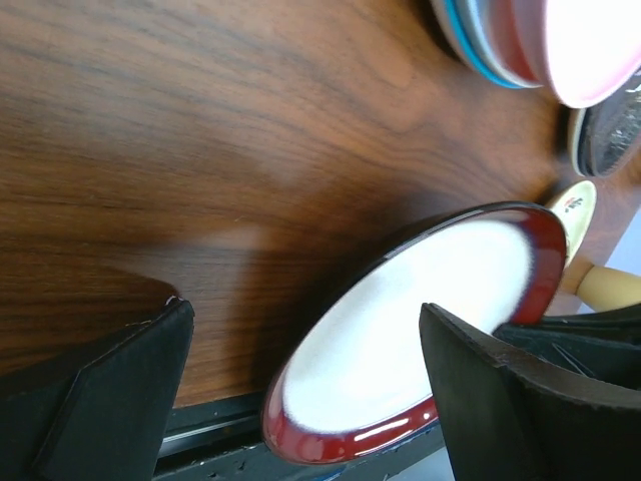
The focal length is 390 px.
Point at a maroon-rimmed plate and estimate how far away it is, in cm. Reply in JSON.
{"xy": [351, 395], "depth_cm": 24.7}
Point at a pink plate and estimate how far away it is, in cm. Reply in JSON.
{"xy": [579, 27], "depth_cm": 15.0}
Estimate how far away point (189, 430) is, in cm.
19.1
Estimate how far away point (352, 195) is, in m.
0.186
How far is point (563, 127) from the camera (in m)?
0.306
